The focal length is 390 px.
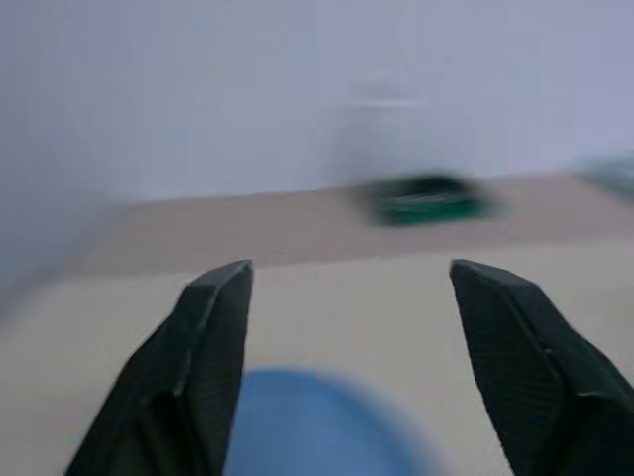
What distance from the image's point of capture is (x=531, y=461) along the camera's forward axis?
0.07 m

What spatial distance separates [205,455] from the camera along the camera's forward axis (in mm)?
64

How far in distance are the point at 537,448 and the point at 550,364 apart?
1.5cm

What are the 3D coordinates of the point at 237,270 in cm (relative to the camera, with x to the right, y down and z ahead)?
(-1.8, 0.7, 9.0)

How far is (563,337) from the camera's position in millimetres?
63

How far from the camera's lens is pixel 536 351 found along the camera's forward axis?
63mm

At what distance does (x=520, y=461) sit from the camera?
0.07 m

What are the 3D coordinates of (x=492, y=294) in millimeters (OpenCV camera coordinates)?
(35, 11, 77)

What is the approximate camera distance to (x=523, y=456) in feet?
0.22

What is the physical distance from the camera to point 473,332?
0.09 metres

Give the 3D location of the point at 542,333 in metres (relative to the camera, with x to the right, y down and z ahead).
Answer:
(0.037, 0.015, 0.064)

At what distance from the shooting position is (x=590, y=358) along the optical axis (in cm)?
6.0

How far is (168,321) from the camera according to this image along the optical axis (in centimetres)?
6.8
